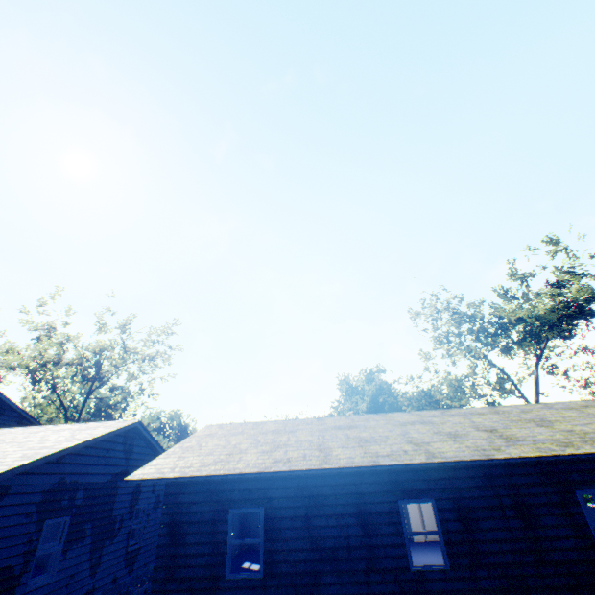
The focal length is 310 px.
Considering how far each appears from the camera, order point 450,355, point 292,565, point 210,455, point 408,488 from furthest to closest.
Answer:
1. point 450,355
2. point 210,455
3. point 408,488
4. point 292,565

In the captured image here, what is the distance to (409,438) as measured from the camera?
10484mm

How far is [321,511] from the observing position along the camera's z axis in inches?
351

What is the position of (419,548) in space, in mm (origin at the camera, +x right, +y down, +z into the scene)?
(5875, 12139, 14614)

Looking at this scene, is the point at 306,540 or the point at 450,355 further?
the point at 450,355

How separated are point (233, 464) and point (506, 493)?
7983 millimetres

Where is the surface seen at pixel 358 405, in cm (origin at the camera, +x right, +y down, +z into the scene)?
(1472, 2652, 7406)

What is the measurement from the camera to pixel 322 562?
8335mm

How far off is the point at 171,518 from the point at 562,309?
33743 mm

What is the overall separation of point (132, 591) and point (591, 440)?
15418mm

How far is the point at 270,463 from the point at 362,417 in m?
6.50

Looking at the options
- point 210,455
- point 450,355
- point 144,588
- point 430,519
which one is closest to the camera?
point 210,455

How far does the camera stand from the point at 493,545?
8.26 metres

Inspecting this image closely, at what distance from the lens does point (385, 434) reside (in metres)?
11.2

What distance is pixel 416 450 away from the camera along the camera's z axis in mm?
9158

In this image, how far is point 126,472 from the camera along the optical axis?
12821 mm

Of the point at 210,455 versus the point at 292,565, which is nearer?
the point at 292,565

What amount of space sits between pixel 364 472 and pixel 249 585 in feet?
14.1

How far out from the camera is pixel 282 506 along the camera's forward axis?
9058mm

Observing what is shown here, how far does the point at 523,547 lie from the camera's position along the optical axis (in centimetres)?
820

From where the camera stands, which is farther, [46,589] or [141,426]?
[141,426]

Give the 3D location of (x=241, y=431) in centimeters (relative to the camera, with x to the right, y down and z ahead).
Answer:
(-245, 589, 1327)

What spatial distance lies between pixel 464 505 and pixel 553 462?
119 inches
